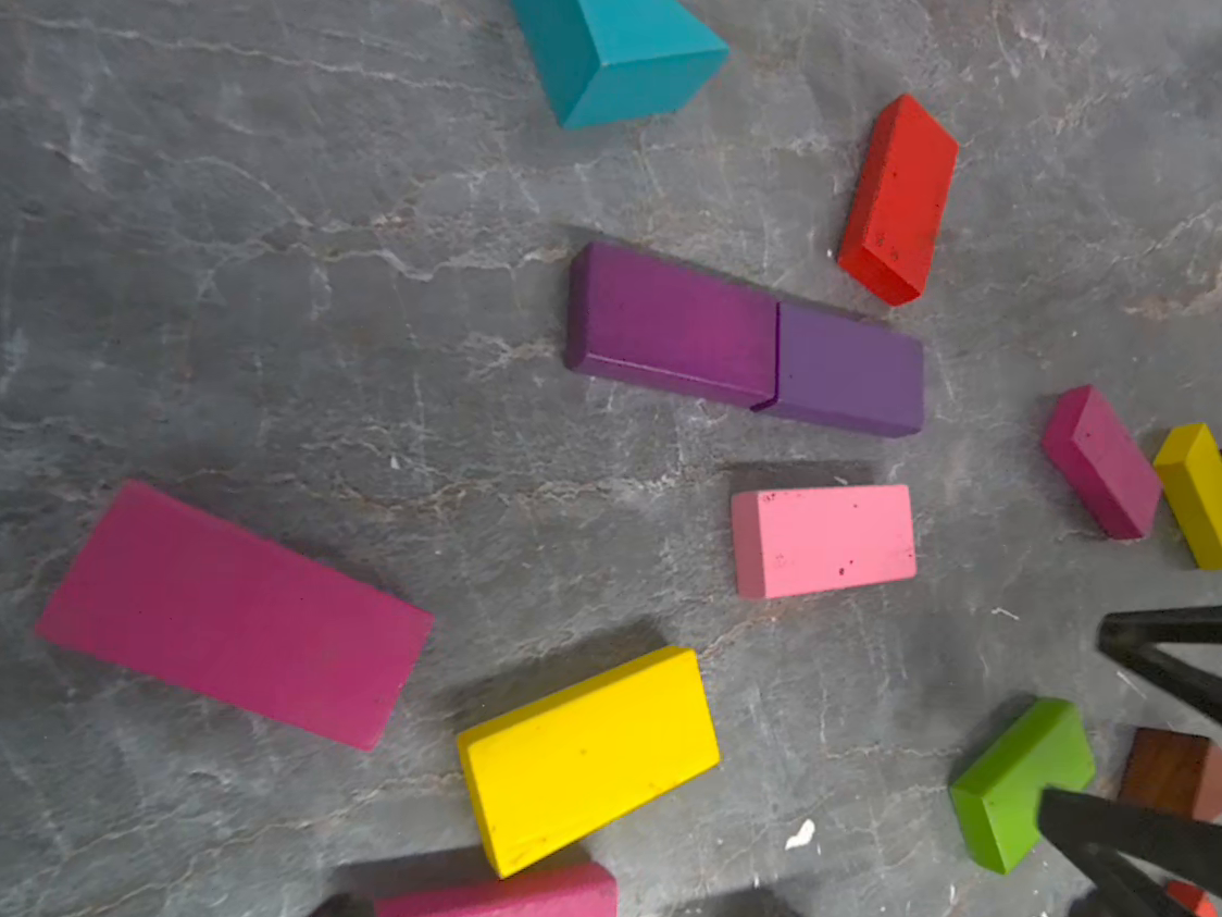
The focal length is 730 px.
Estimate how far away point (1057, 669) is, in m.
0.29
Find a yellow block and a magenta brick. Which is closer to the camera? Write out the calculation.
Yellow block: at (587, 754), depth ≈ 17.4 cm
Magenta brick: at (1087, 441), depth ≈ 29.0 cm
Compare the depths: 17.4 < 29.0
Answer: yellow block
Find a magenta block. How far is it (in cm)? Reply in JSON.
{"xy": [182, 599], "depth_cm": 13.5}
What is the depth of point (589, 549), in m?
0.19
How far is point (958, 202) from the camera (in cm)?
28.3
